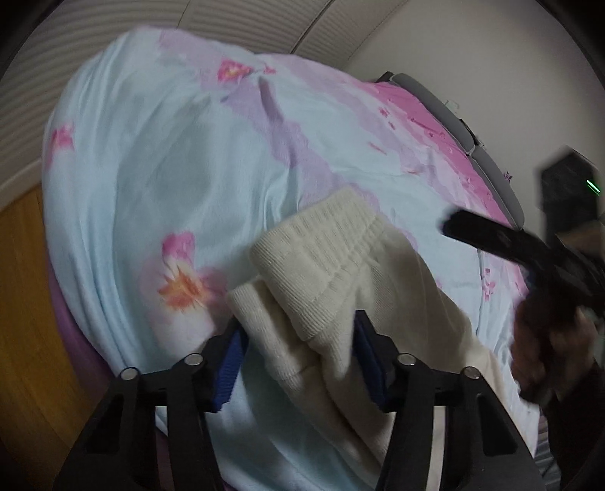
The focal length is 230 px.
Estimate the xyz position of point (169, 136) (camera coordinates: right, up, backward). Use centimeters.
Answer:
(-10.2, 9.4, -14.6)

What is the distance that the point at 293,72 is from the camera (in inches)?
17.11

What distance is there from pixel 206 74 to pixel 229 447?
1.172 feet

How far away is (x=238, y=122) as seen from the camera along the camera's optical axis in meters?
0.18

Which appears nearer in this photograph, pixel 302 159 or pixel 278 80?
pixel 302 159

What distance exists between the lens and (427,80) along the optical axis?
4.606 ft

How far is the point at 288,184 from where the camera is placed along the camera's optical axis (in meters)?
0.20

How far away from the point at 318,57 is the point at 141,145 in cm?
191.1

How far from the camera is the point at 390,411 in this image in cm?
6.4

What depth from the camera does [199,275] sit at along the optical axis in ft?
0.37

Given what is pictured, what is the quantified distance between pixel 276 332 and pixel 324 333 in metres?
0.02

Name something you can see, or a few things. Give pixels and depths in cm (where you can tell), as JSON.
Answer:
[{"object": "cream pants", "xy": [321, 287], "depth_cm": 10.5}, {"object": "bedspread", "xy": [170, 181], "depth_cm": 12.9}, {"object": "wooden floor", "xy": [22, 301]}]

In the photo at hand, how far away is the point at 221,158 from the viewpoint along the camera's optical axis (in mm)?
150

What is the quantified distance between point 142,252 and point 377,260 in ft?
0.47

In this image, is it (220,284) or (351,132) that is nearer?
(220,284)

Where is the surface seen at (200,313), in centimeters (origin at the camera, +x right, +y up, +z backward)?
(-4.7, -2.7, -10.3)

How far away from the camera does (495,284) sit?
0.37 m

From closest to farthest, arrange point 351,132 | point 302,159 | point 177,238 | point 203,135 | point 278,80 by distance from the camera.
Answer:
point 177,238 → point 203,135 → point 302,159 → point 278,80 → point 351,132
